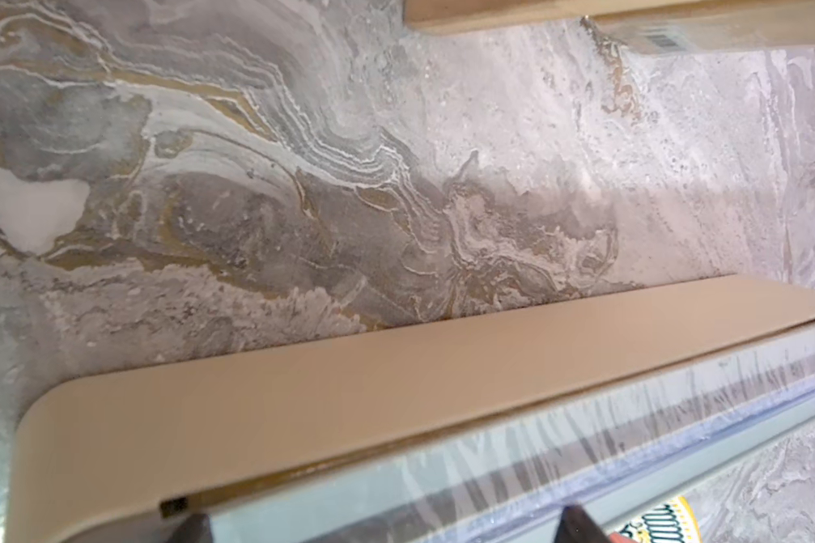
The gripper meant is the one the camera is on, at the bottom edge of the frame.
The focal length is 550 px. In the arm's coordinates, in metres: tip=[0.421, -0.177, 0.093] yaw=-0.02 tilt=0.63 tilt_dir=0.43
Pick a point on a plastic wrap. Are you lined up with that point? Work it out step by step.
Plastic wrap: pixel (390, 540)
Where the gripper would land if lowered straight down: (334, 471)
Gap right in the image ≈ 0.010 m
Gap up in the image ≈ -0.016 m
Image right, in the arm's axes = (cos(yaw), sin(yaw)) = (cos(-0.02), sin(-0.02)) = (1.000, -0.020)
Image up, in the arm's axes = (-sin(yaw), cos(yaw)) = (0.020, 1.000)
Move = gap right × image right + gap up × image up = 0.010 × (1.000, -0.020) + (-0.016) × (0.020, 1.000) = (0.010, -0.016) m
New position = tip + move = (0.421, -0.177) + (0.010, -0.016) = (0.431, -0.193) m
Distance to move = √(0.010² + (-0.016)²) = 0.019 m
Lined up (within 0.02 m)? 0.019 < 0.02, so yes
